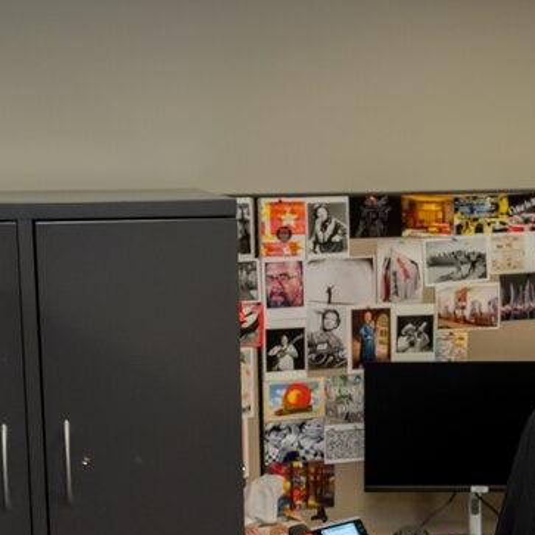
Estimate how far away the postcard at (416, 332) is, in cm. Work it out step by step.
Endpoints: (413, 304), (413, 361)
Real size ~ 13.8 cm
Size in pixels = 361 - 304 = 57 px
Focal length ~ 1320 px
Depth = focal length * real size / size in pixels = 1320 * 13.8 / 57 = 319.6 cm
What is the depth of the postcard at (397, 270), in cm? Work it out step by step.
Endpoints: (400, 238), (400, 303)
Real size ~ 15.5 cm
Size in pixels = 303 - 238 = 65 px
Depth = focal length * real size / size in pixels = 1320 * 15.5 / 65 = 314.8 cm
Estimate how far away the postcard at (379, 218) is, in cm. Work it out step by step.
Endpoints: (349, 216), (402, 216)
Real size ~ 12.6 cm
Size in pixels = 402 - 349 = 53 px
Depth = focal length * real size / size in pixels = 1320 * 12.6 / 53 = 313.8 cm
